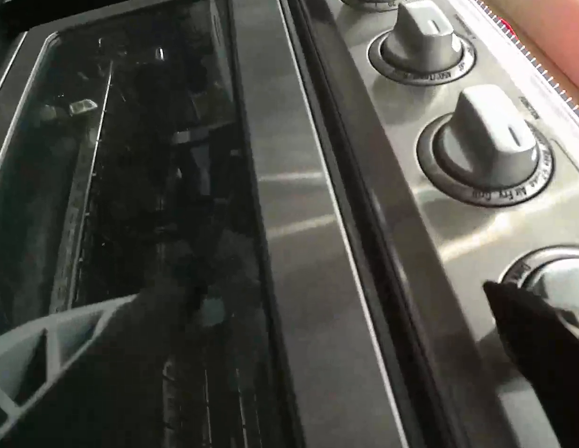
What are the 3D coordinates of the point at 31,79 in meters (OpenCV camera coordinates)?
(-0.165, -0.089, 0.283)

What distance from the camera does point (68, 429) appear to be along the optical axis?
78 mm

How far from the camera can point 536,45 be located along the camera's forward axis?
725 mm

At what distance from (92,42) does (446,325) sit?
32.6cm

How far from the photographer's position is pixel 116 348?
0.297 ft

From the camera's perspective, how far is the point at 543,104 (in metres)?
0.17

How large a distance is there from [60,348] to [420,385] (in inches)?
3.48

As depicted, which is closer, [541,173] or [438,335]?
[438,335]

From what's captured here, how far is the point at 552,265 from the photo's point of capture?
0.414 ft

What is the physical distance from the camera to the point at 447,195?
0.15 metres

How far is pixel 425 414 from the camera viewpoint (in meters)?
0.12

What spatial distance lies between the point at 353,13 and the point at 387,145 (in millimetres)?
100

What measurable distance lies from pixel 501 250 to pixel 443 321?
3.2 centimetres

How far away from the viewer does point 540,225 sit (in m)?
0.14

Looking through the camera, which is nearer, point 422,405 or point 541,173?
point 422,405

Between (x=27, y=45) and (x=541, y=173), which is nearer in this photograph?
(x=541, y=173)

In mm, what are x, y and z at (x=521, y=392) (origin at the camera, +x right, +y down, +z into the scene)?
(59, 44, 112)

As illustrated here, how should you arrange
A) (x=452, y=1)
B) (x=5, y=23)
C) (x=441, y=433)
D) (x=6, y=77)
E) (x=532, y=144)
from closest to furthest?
(x=441, y=433)
(x=532, y=144)
(x=452, y=1)
(x=6, y=77)
(x=5, y=23)

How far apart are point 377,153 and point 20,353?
12.8 cm

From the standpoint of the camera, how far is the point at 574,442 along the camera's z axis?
0.08 metres

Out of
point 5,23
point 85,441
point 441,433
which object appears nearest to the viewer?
point 85,441

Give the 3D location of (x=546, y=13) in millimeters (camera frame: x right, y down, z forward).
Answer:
(413, -338, 652)

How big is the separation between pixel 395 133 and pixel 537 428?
0.361ft
